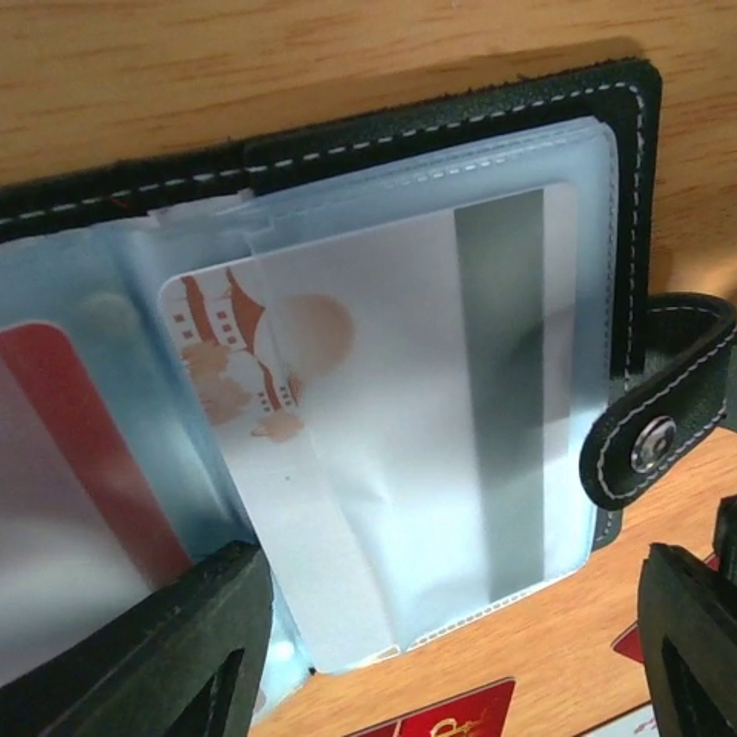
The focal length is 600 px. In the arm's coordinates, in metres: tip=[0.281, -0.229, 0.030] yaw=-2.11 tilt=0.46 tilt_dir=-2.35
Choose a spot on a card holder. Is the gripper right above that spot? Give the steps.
Card holder: pixel (287, 292)
Where the gripper would land: (432, 536)
Error right in the picture ≈ -0.017 m
Error up in the picture ≈ 0.048 m
Picture right, in the arm's axes = (cos(yaw), sin(yaw)) = (cos(-2.11), sin(-2.11)) = (-0.513, -0.858)
Picture up, in the arm's axes = (-sin(yaw), cos(yaw)) = (0.858, -0.513)
Move = error right × picture right + error up × picture up = -0.017 × (-0.513, -0.858) + 0.048 × (0.858, -0.513) = (0.050, -0.010) m
Target = tip + move = (0.281, -0.229) + (0.050, -0.010) = (0.331, -0.239) m
Distance to move = √(0.050² + (-0.010)²) = 0.051 m
Lined up (within 0.02 m)? 0.051 ≥ 0.02, so no
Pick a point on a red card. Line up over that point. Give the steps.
Red card: pixel (478, 713)
Where the gripper would land: (432, 536)
Error right in the picture ≈ 0.017 m
Error up in the picture ≈ -0.091 m
Picture right, in the arm's axes = (cos(yaw), sin(yaw)) = (cos(-2.11), sin(-2.11)) = (-0.513, -0.858)
Picture up, in the arm's axes = (-sin(yaw), cos(yaw)) = (0.858, -0.513)
Move = error right × picture right + error up × picture up = 0.017 × (-0.513, -0.858) + (-0.091) × (0.858, -0.513) = (-0.087, 0.032) m
Target = tip + move = (0.281, -0.229) + (-0.087, 0.032) = (0.194, -0.197) m
Distance to move = √((-0.087)² + 0.032²) = 0.093 m
Lined up before the move (within 0.02 m)? 0.093 ≥ 0.02, so no
